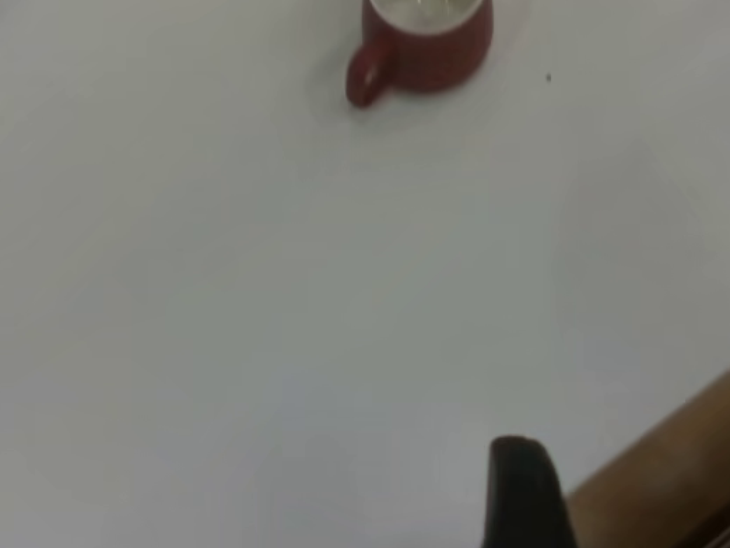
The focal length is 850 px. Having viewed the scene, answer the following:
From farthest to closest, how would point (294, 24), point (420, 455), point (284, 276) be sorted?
1. point (294, 24)
2. point (284, 276)
3. point (420, 455)

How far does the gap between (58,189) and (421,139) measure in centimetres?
27.1

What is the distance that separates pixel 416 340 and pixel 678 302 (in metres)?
0.181

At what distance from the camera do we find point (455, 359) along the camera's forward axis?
587 millimetres

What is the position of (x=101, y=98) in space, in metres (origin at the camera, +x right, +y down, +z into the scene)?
(-0.199, -0.132, 0.660)

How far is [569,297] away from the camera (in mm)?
591

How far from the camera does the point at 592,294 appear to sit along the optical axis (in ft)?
1.936

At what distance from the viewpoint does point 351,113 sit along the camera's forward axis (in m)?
0.640

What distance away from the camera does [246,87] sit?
0.652 meters

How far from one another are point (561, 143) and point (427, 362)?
0.187 meters

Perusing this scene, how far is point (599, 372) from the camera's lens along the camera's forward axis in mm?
576

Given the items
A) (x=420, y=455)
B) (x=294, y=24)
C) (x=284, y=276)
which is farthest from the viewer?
(x=294, y=24)

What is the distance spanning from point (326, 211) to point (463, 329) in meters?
0.131

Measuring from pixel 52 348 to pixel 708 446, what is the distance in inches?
17.84

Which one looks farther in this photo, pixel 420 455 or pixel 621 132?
pixel 621 132

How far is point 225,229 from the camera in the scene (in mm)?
625

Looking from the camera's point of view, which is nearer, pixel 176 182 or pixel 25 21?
pixel 176 182

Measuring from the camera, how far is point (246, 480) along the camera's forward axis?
578mm

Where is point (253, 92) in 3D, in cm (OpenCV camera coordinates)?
(-8.3, -13.6, 65.1)

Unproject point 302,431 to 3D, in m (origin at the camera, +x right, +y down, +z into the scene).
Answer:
(-0.043, 0.108, 0.584)

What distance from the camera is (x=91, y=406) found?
1.970 ft

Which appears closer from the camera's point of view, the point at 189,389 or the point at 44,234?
the point at 189,389

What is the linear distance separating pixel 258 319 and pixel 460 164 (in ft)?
0.604
